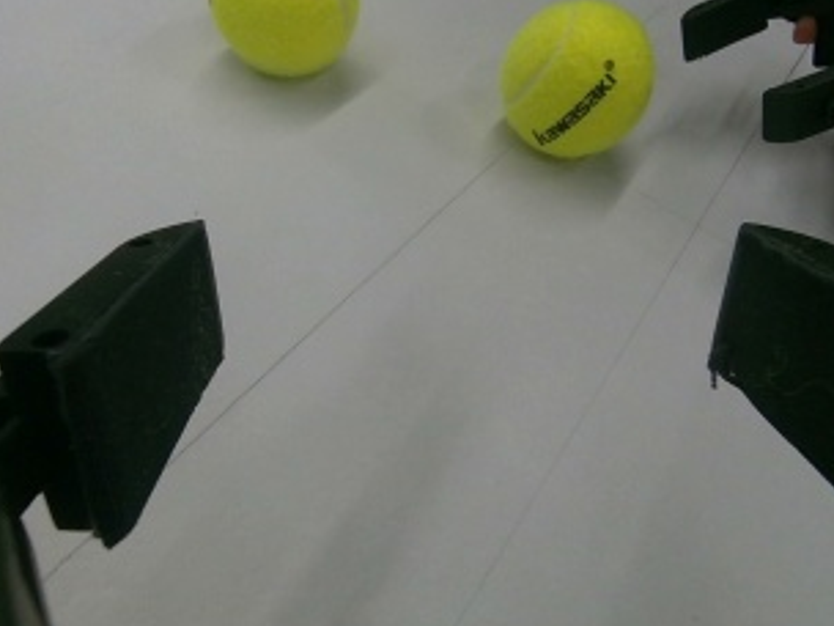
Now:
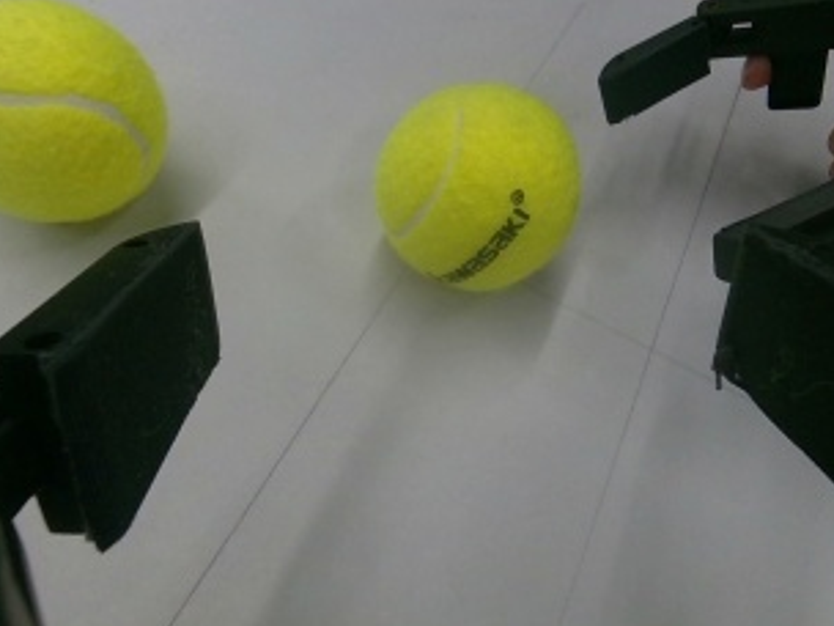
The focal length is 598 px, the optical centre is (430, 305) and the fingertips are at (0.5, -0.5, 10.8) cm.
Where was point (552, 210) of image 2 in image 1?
[633, 81]
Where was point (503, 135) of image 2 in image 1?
[602, 24]
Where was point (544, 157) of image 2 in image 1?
[630, 43]
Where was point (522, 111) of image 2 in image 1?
[617, 10]
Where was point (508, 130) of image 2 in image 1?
[606, 21]
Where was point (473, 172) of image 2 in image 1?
[580, 44]
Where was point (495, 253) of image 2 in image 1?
[587, 109]
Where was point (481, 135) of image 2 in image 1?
[587, 22]
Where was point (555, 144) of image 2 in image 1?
[639, 36]
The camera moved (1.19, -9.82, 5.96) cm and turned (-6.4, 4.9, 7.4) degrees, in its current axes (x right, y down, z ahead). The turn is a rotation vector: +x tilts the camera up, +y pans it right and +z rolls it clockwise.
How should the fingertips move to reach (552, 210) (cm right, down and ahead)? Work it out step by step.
Match in image 1: (633, 81)
Lens distortion: small
Corrected for the turn = (633, 81) rotated by (6.4, -4.9, -7.4) degrees = (551, -15)
Shift in y = -15 − 210 = -225 px
Pixels from centre = -15 − 305 = -320 px
Depth = (focal length × move down − pixels from centre × move ahead) ÷ shift = (598 × (-9.82) − (-320) × 5.96) ÷ (-225) = (-5872.36 − (-1907.2)) ÷ (-225) = -3965.16 ÷ (-225) = 17.6 cm
Right of the camera = (x − centre x) × depth ÷ focal length = (552 − 430) × 17.6 ÷ 598 = 3.6 cm
Down from the camera = (y − centre y) × depth ÷ focal length = (210 − 305) × 17.6 ÷ 598 = -2.8 cm
From the fingertips = (right, down, depth) − fingertips = (3.6, -2.8, 17.6) − (0.5, -0.5, 10.8) = (3.1, -2.3, 6.8) cm
Is that point where the fingertips would close? no
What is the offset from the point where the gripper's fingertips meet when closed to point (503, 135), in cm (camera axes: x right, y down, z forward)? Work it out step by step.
Match in image 1: (602, 24)
Lens distortion: small
Corrected for the turn = (602, 24) rotated by (6.4, -4.9, -7.4) degrees = (514, -74)
Shift in y = -74 − 135 = -209 px
Pixels from centre = -74 − 305 = -379 px
Depth = (focal length × move down − pixels from centre × move ahead) ÷ shift = (598 × (-9.82) − (-379) × 5.96) ÷ (-209) = (-5872.36 − (-2258.84)) ÷ (-209) = -3613.52 ÷ (-209) = 17.3 cm
Right of the camera = (x − centre x) × depth ÷ focal length = (503 − 430) × 17.3 ÷ 598 = 2.1 cm
Down from the camera = (y − centre y) × depth ÷ focal length = (135 − 305) × 17.3 ÷ 598 = -4.9 cm
From the fingertips = (right, down, depth) − fingertips = (2.1, -4.9, 17.3) − (0.5, -0.5, 10.8) = (1.6, -4.4, 6.5) cm
Is that point where the fingertips would close? no
